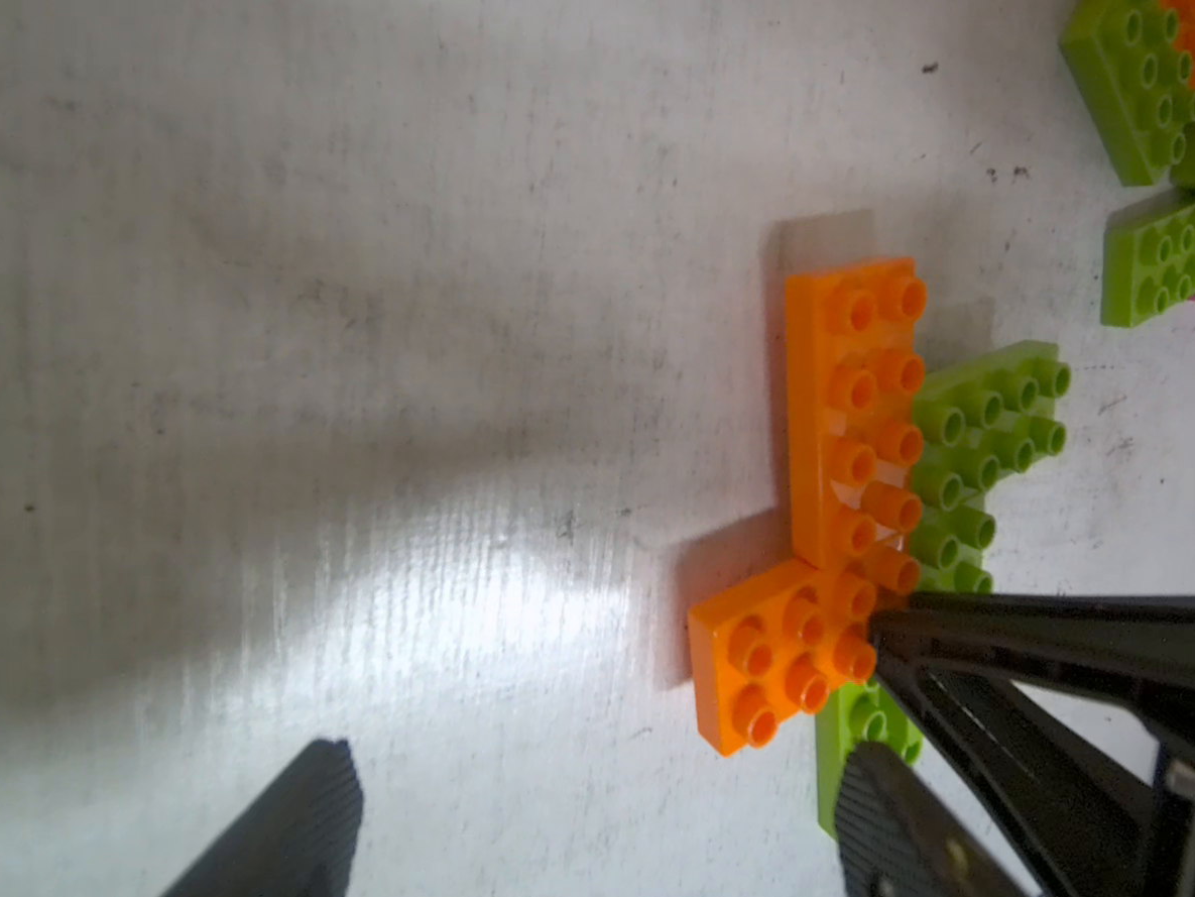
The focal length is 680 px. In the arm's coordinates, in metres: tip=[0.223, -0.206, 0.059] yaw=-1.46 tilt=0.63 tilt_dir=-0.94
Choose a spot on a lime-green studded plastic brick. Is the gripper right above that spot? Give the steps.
Lime-green studded plastic brick: pixel (1130, 65)
Spot straight below the gripper: (472, 629)
Offset right in the image ≈ 0.197 m
Offset up in the image ≈ 0.120 m
Image right, in the arm's axes = (cos(yaw), sin(yaw)) = (cos(-1.46), sin(-1.46)) = (0.111, -0.994)
Image up, in the arm's axes = (-sin(yaw), cos(yaw)) = (0.994, 0.111)
Move = offset right × image right + offset up × image up = 0.197 × (0.111, -0.994) + 0.120 × (0.994, 0.111) = (0.141, -0.182) m
Target = tip + move = (0.223, -0.206) + (0.141, -0.182) = (0.364, -0.388) m
Length of the move = √(0.141² + (-0.182)²) = 0.230 m
Lined up (within 0.02 m)? 0.230 ≥ 0.02, so no
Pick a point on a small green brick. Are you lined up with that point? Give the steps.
Small green brick: pixel (1164, 258)
Spot straight below the gripper: (472, 629)
Offset right in the image ≈ 0.233 m
Offset up in the image ≈ 0.068 m
Image right, in the arm's axes = (cos(yaw), sin(yaw)) = (cos(-1.46), sin(-1.46)) = (0.111, -0.994)
Image up, in the arm's axes = (-sin(yaw), cos(yaw)) = (0.994, 0.111)
Move = offset right × image right + offset up × image up = 0.233 × (0.111, -0.994) + 0.068 × (0.994, 0.111) = (0.093, -0.224) m
Target = tip + move = (0.223, -0.206) + (0.093, -0.224) = (0.316, -0.430) m
Length of the move = √(0.093² + (-0.224)²) = 0.243 m
Lined up (within 0.02 m)? 0.243 ≥ 0.02, so no
